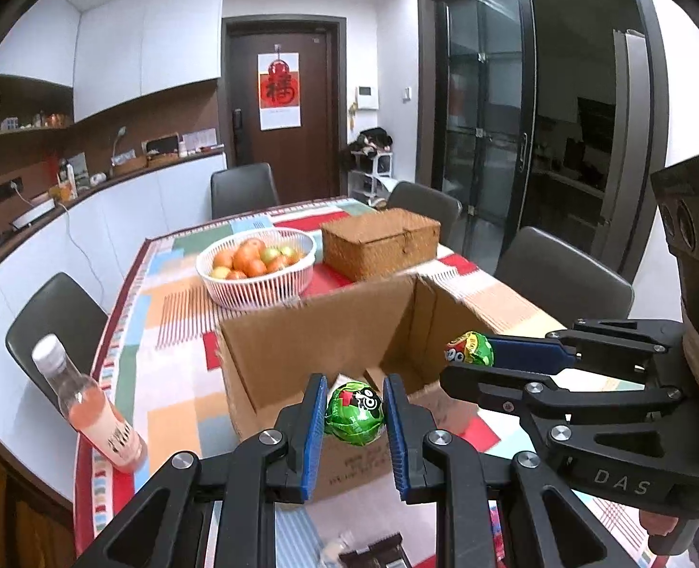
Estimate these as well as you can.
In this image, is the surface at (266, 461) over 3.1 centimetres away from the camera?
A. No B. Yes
B. Yes
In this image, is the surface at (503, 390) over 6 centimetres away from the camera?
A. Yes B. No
A. Yes
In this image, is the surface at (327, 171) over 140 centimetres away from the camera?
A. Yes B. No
A. Yes
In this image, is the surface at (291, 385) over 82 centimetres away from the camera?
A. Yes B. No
B. No
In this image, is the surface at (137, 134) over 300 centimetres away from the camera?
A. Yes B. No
B. No
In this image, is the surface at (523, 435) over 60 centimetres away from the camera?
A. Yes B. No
B. No
